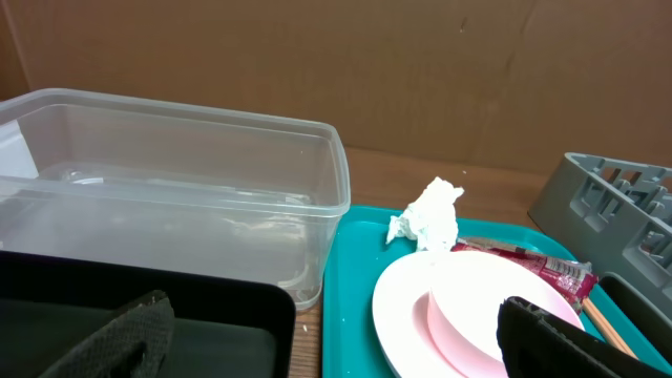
- Compute the distance along the gripper's forward axis from the finger tips to the white tissue.
- 0.276 meters
- Tell me the sideways offset of the white tissue relative to the end effector.
- 0.105 meters right
